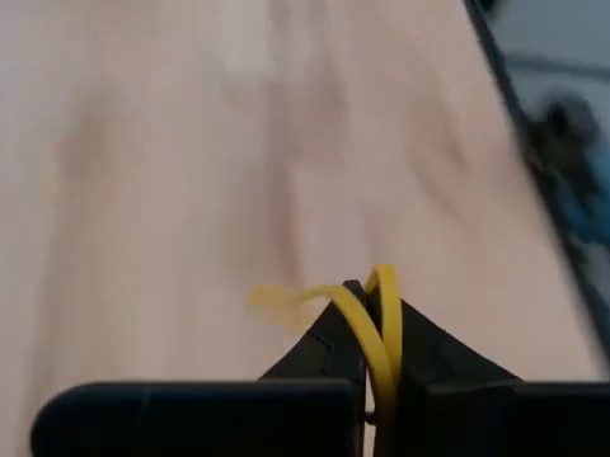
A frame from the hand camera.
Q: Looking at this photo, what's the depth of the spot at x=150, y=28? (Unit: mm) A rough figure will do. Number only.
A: 333
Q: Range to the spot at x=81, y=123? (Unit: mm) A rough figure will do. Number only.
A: 283
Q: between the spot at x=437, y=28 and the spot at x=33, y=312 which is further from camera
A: spot at x=437, y=28
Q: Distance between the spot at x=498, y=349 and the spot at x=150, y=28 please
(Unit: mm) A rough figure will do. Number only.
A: 349
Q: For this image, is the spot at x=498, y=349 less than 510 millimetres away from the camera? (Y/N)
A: Y
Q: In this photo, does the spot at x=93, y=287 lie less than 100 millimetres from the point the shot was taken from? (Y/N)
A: N
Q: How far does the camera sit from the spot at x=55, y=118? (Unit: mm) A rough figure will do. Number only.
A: 281
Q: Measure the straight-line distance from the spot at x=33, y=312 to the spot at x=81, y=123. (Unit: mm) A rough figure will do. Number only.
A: 129
